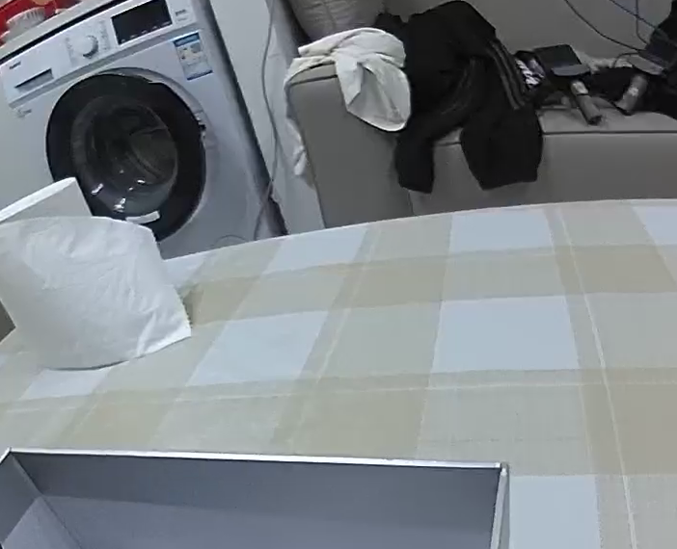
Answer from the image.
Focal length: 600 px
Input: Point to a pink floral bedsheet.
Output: no pink floral bedsheet in this image
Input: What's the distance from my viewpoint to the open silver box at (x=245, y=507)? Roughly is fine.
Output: 171 mm
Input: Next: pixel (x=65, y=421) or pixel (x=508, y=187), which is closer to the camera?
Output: pixel (x=65, y=421)
